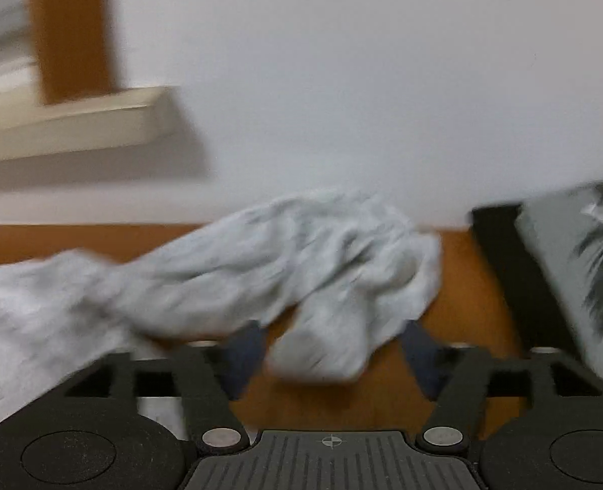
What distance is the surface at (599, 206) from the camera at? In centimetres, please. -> 23.5 cm
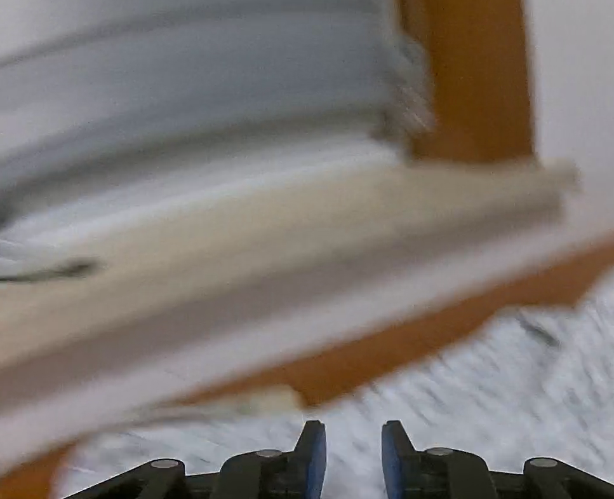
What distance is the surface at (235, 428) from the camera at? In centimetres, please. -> 28.3 cm
